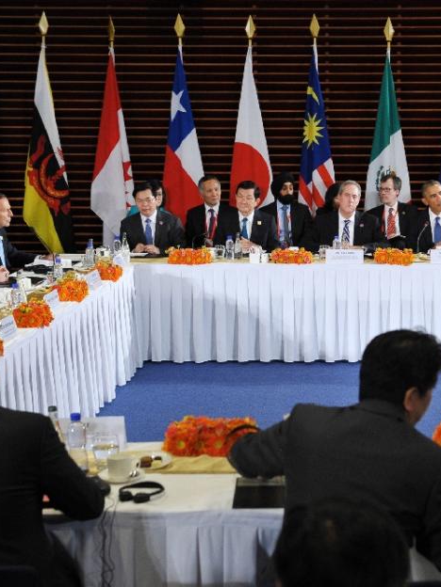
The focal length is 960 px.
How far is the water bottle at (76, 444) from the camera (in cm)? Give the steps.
Endpoints: (76, 412), (80, 467)
True size ≈ 17.0 cm
Size in pixels = √((80 - 76)² + (467 - 412)²) = 55 px
Distance from the camera = focal length × true size / size in pixels = 960 × 17.0 / 55 = 296.7 cm
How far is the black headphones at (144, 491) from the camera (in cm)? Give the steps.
Endpoints: (117, 497), (164, 487)
True size ≈ 13.4 cm
Size in pixels = √((164 - 117)² + (497 - 487)²) = 48 px
Distance from the camera = focal length × true size / size in pixels = 960 × 13.4 / 48 = 268.0 cm
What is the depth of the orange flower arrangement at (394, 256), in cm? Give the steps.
Endpoints: (373, 255), (415, 257)
True size ≈ 28.5 cm
Size in pixels = √((415 - 373)² + (257 - 255)²) = 42 px
Distance from the camera = focal length × true size / size in pixels = 960 × 28.5 / 42 = 651.4 cm
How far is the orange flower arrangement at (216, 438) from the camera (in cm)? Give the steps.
Endpoints: (166, 429), (258, 429)
True size ≈ 29.5 cm
Size in pixels = 258 - 166 = 92 px
Distance from the camera = focal length × true size / size in pixels = 960 × 29.5 / 92 = 307.8 cm
